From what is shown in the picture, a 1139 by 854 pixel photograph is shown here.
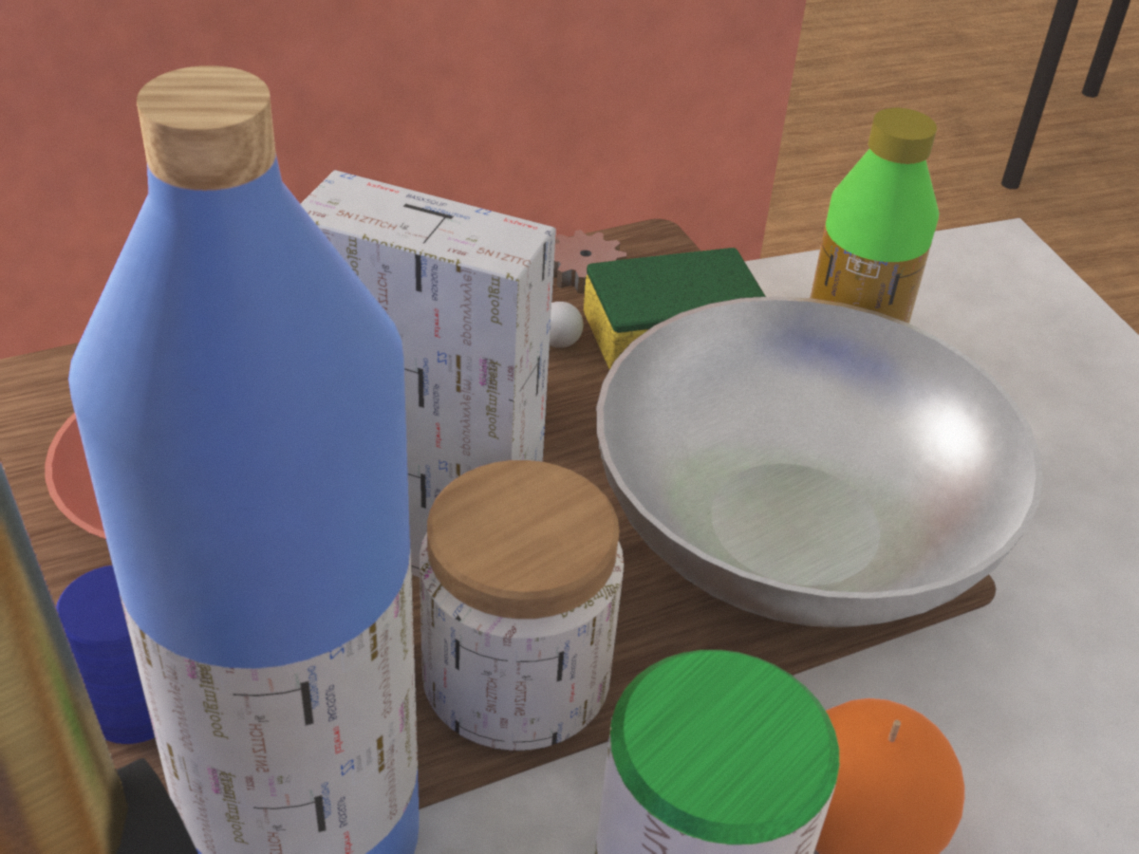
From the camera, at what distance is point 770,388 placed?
70.1 centimetres

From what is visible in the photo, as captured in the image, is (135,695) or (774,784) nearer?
(774,784)

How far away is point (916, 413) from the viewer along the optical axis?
0.682 m

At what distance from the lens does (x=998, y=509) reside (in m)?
0.625

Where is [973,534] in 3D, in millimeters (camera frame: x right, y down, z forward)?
(185, 49, 627)

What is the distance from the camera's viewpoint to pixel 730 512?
66.0 cm

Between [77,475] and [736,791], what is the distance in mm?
366

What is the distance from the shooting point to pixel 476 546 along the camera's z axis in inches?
20.04

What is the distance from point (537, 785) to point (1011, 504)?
0.247 metres

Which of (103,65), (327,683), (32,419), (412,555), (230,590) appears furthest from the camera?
(103,65)

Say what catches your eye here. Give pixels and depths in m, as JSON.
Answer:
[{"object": "bowl", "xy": [816, 459], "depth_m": 0.689}, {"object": "gear", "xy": [581, 256], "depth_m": 0.798}]

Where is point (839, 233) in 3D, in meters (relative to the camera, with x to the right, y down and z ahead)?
(0.133, -0.095, 0.678)

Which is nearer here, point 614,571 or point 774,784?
point 774,784

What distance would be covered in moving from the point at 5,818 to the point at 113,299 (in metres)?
0.126

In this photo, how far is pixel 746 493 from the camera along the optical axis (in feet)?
2.198

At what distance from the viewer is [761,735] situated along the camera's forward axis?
1.440 ft

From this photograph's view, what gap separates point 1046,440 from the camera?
721 mm

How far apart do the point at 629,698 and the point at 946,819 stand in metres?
0.137
